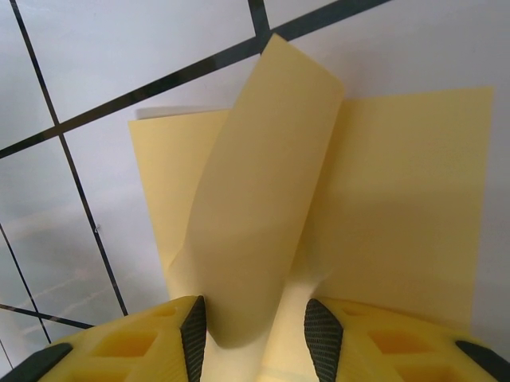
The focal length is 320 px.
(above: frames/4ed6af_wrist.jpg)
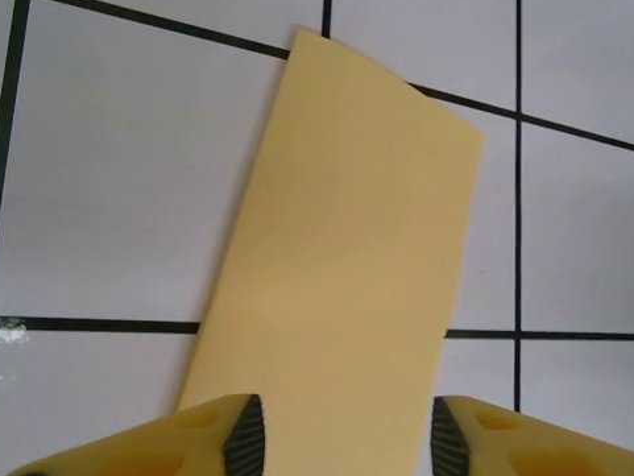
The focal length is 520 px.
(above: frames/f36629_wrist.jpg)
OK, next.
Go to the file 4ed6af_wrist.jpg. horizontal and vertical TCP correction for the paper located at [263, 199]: Right 0.000 metres / up 0.034 metres.
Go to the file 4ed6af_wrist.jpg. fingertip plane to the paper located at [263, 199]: 0.005 metres.
